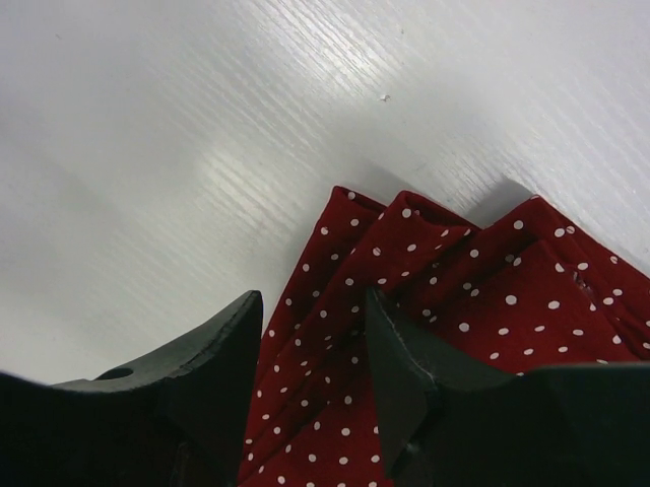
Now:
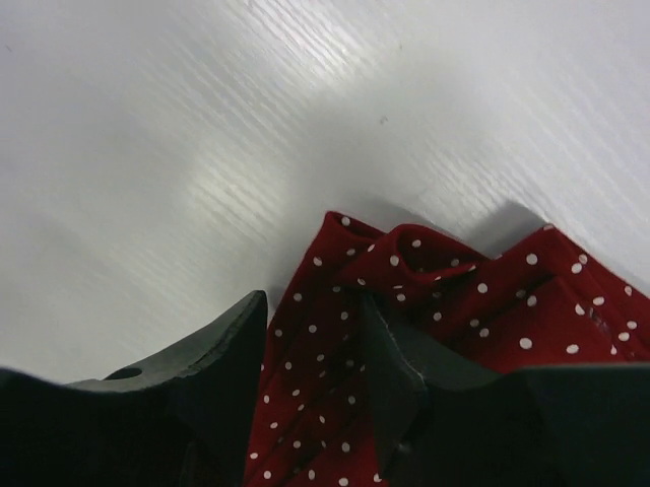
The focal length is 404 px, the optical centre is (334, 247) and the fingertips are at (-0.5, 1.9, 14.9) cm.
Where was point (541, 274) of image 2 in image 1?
[527, 238]
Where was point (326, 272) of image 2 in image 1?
[332, 242]
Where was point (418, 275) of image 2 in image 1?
[418, 246]
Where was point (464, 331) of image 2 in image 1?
[457, 292]
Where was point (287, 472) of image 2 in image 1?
[295, 427]
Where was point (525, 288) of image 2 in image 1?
[513, 253]
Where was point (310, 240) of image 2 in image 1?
[319, 213]
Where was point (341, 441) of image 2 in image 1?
[344, 395]
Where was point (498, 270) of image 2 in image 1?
[488, 236]
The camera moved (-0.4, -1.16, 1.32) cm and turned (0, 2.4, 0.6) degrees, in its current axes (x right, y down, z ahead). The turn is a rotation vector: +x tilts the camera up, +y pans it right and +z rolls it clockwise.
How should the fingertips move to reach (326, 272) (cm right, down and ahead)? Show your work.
Same point in image 1: (332, 242)
Lens distortion: small
Corrected for the turn = (332, 242) rotated by (0, -2.4, -0.6) degrees = (315, 242)
Disparity in y = 242 - 272 = -30 px
Pixels from centre = 242 - 247 = -5 px
Depth = (focal length × move down - pixels from centre × move ahead) / disparity = (404 × (-1.16) - (-5) × 1.32) / (-30) = (-468.64 - (-6.6)) / (-30) = -462.04 / (-30) = 15.4 cm
Right of the camera = (x - centre x) × depth / focal length = (326 - 334) × 15.4 / 404 = -0.3 cm
Down from the camera = (y - centre y) × depth / focal length = (272 - 247) × 15.4 / 404 = 1.0 cm
From the fingertips = (right, down, depth) - fingertips = (-0.3, 1.0, 15.4) - (-0.5, 1.9, 14.9) = (0.2, -0.9, 0.5) cm
Between the fingers? maybe
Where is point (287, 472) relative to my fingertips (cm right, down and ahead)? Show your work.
Same point in image 1: (295, 427)
Lens distortion: small
Corrected for the turn = (295, 427) rotated by (0, -2.4, -0.6) degrees = (280, 428)
Disparity in y = 428 - 472 = -44 px
Pixels from centre = 428 - 247 = 181 px
Depth = (focal length × move down - pixels from centre × move ahead) / disparity = (404 × (-1.16) - 181 × 1.32) / (-44) = (-468.64 - 238.92) / (-44) = -707.56 / (-44) = 16.1 cm
Right of the camera = (x - centre x) × depth / focal length = (287 - 334) × 16.1 / 404 = -1.9 cm
Down from the camera = (y - centre y) × depth / focal length = (472 - 247) × 16.1 / 404 = 9.0 cm
From the fingertips = (right, down, depth) - fingertips = (-1.9, 9.0, 16.1) - (-0.5, 1.9, 14.9) = (-1.4, 7.1, 1.2) cm
Between the fingers? no
